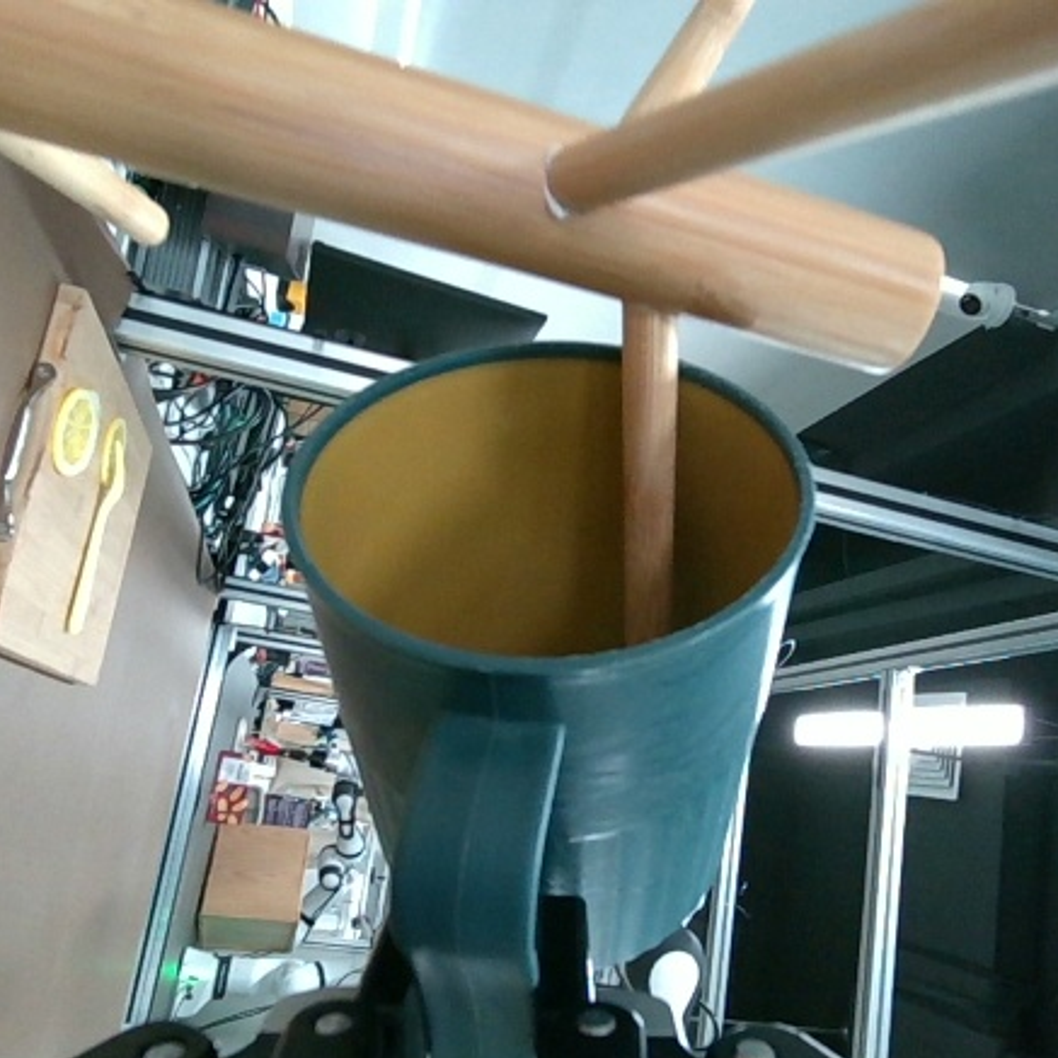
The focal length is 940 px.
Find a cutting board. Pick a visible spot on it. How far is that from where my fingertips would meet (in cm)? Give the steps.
Where the fingertips would meet: at (486, 946), depth ≈ 16.4 cm
Cutting board: at (23, 587), depth ≈ 61.2 cm
Forward = object depth - fingertip depth = 61.2 - 16.4 = 44.8 cm
Right of the fingertips ≈ -33.2 cm
Down from the fingertips ≈ -6.5 cm
Total distance = √(forward² + right² + down²) = √(44.8² + (-33.2)² + (-6.5)²) = 56.1 cm
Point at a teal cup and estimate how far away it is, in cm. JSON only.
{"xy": [545, 756], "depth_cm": 11.7}
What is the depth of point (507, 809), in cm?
11.2
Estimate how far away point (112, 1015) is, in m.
1.64
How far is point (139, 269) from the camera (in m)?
0.76
